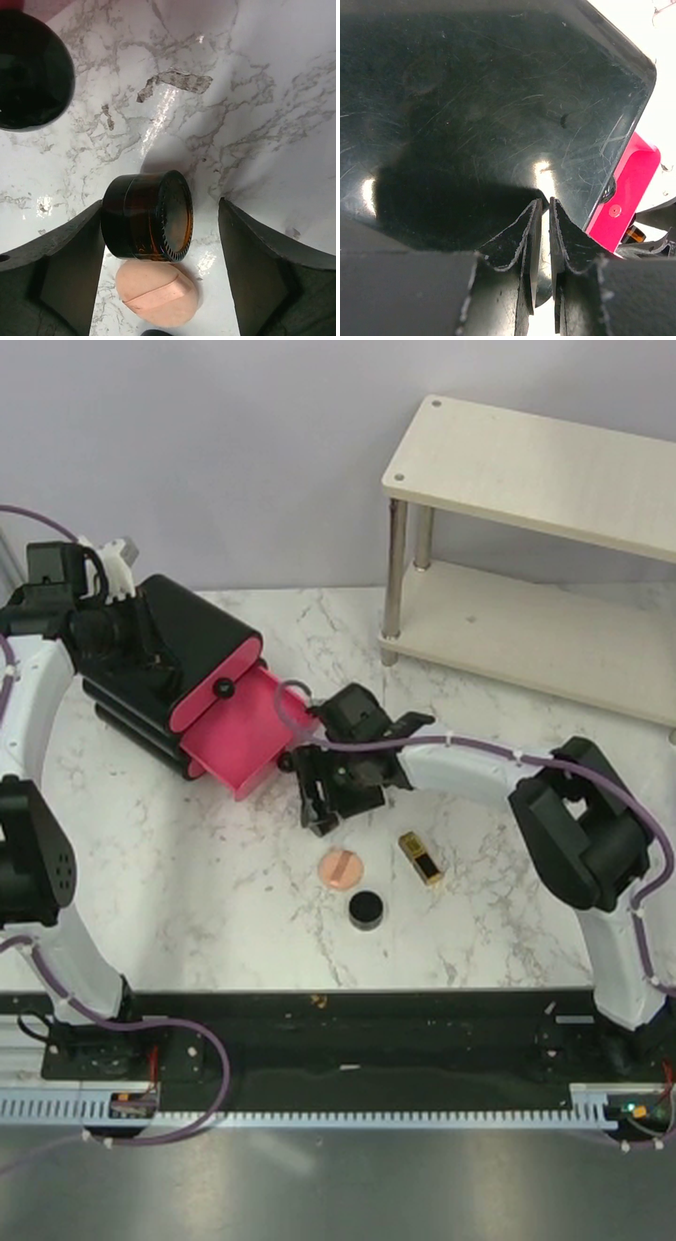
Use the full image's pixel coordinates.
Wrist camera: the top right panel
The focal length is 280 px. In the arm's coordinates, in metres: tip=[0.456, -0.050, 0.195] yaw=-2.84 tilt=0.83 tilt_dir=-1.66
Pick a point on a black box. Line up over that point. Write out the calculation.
Black box: pixel (492, 105)
Going straight down, the gripper lands at: (533, 198)
Offset right in the image ≈ -0.022 m
Offset up in the image ≈ 0.053 m
Image right, in the arm's axes = (cos(yaw), sin(yaw)) = (cos(-2.84), sin(-2.84)) = (-0.955, -0.297)
Image up, in the arm's axes = (-sin(yaw), cos(yaw)) = (0.297, -0.955)
Move = offset right * image right + offset up * image up = -0.022 * (-0.955, -0.297) + 0.053 * (0.297, -0.955) = (0.037, -0.044) m
New position = tip + move = (0.456, -0.050) + (0.037, -0.044) = (0.493, -0.094) m
Distance to move = sqrt(0.037^2 + (-0.044)^2) = 0.057 m
Lined up already (within 0.02 m)? 0.057 >= 0.02, so no
